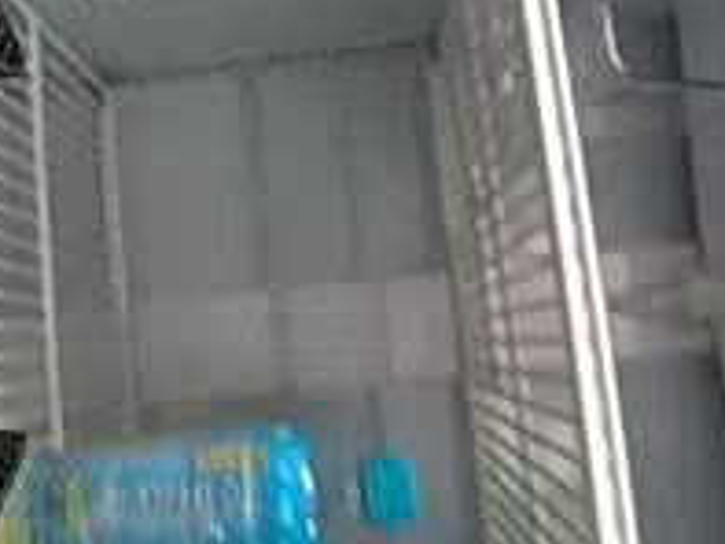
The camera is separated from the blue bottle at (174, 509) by 335 mm.
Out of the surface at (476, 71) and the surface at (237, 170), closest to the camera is the surface at (476, 71).
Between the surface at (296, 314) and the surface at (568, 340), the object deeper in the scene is the surface at (296, 314).
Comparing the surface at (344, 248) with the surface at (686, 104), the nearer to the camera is the surface at (686, 104).
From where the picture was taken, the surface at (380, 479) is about 358 mm away.
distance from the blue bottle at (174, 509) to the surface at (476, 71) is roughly 309 mm
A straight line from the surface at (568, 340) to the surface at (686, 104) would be 143 mm long.
